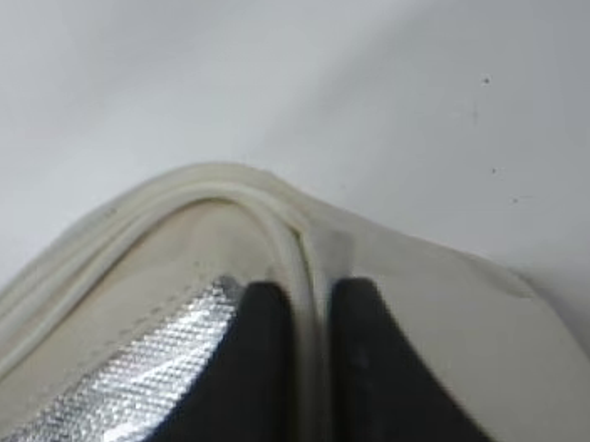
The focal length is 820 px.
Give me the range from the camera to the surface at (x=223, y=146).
The scene depth at the surface at (x=223, y=146) is 12.5 inches.
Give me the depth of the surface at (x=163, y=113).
From the lens, the surface at (x=163, y=113) is about 13.3 inches away.
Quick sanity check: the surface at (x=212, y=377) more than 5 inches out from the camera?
no
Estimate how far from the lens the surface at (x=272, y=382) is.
The distance between the lens and the surface at (x=272, y=382) is 3.6 inches.
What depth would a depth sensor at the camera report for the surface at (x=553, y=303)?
The range from the camera to the surface at (x=553, y=303) is 9.2 inches.
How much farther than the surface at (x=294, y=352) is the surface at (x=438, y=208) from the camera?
In this image, the surface at (x=438, y=208) is behind the surface at (x=294, y=352) by roughly 6.2 inches.
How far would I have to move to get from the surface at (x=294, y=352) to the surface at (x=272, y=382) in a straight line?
The distance separating the surface at (x=294, y=352) and the surface at (x=272, y=382) is roughly 0.5 inches.
